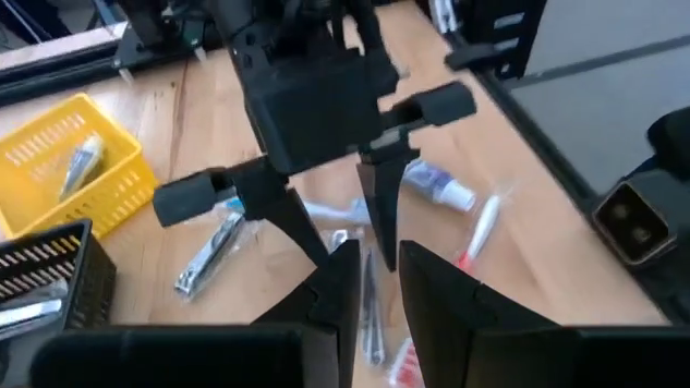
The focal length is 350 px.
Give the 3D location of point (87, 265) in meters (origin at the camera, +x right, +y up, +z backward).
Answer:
(-0.180, -0.050, -0.245)

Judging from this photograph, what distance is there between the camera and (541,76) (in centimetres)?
153.8

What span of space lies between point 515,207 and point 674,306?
0.355 ft

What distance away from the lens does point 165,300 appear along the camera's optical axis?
0.881ft

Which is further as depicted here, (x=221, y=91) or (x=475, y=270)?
(x=221, y=91)

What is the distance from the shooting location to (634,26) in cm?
165.8

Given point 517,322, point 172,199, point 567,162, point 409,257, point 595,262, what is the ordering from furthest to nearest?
point 567,162 > point 595,262 > point 172,199 > point 409,257 > point 517,322

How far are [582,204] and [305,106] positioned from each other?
23.4 centimetres

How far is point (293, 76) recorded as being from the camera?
13.2 cm

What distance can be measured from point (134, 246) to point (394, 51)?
34.7cm

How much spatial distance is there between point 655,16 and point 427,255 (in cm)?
233.0

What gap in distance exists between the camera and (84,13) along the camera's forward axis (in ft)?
8.97

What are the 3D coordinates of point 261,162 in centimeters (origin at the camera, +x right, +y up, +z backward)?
(-4.5, 1.7, -19.1)

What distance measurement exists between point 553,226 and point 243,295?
23.4 cm

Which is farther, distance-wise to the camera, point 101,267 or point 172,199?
point 101,267

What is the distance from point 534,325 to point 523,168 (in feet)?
0.87

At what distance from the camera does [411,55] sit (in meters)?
0.42

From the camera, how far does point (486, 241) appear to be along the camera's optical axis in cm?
25.7

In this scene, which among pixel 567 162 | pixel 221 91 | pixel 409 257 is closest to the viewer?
pixel 409 257

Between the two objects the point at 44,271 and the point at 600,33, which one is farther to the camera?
the point at 600,33

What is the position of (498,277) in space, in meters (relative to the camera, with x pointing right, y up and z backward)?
(0.105, -0.057, -0.239)

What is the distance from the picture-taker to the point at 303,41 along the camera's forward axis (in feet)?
0.57

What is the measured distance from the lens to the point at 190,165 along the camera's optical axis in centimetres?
35.8
